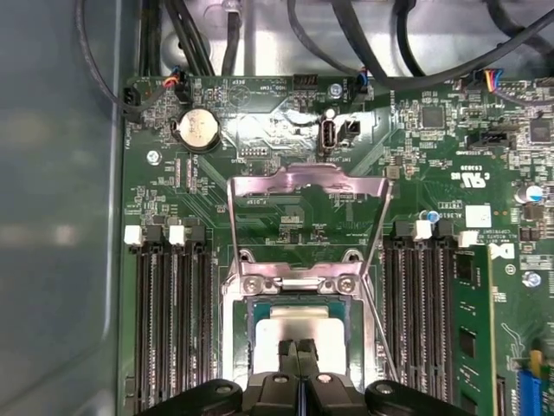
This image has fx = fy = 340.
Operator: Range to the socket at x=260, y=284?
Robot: 170 mm
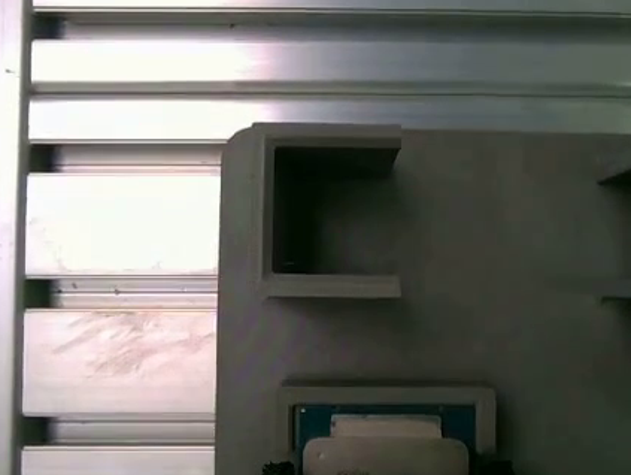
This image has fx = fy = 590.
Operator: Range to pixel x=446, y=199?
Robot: 167 mm
